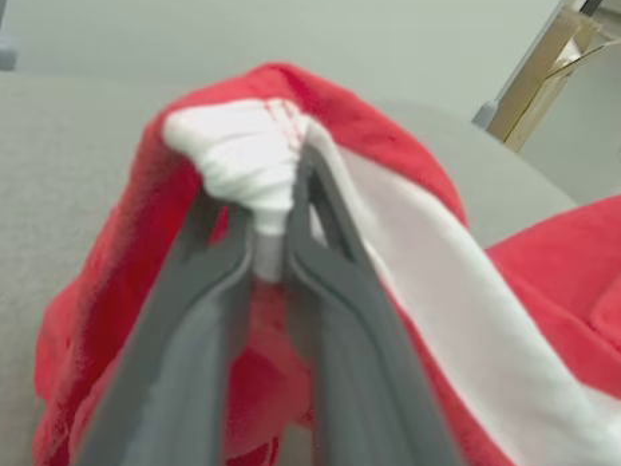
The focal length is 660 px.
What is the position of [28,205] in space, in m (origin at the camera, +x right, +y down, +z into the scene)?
(-0.144, -0.013, 0.325)

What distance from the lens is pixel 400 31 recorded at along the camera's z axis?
1.036 metres

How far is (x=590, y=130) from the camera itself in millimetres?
2423

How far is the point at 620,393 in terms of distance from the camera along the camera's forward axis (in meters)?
0.164

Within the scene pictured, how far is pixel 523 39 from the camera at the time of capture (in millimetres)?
1238

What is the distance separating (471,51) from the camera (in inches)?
46.21

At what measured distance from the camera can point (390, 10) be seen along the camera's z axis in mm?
986

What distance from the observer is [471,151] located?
0.700 metres

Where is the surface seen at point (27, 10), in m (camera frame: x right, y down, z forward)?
(-0.314, -0.246, 0.675)

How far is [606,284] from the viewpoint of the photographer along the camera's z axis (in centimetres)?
19.8

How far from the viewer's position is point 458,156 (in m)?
0.665

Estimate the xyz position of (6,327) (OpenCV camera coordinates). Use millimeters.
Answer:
(-127, 40, 270)
